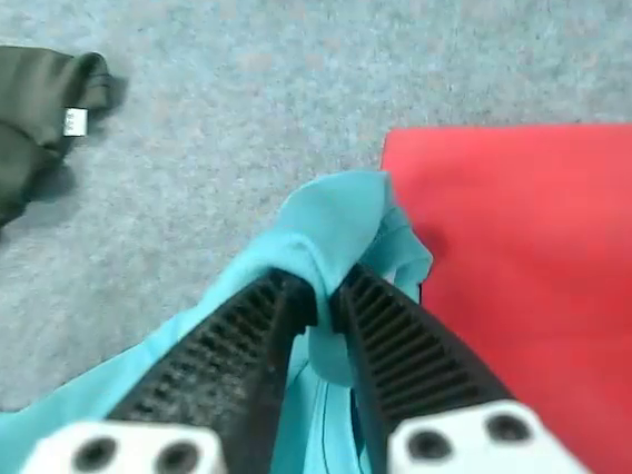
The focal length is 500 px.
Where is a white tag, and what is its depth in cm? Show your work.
Position in the image: (75, 118)
Edges: (74, 136), (76, 108)
Apparent span = sqrt((76 - 74)^2 + (136 - 108)^2) = 28 px
True span ≈ 1.5 cm
Depth = focal length * true span / apparent span = 500 * 1.5 / 28 = 26.8 cm
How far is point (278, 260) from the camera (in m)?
0.128
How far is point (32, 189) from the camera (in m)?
0.275
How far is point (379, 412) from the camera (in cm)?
8.5
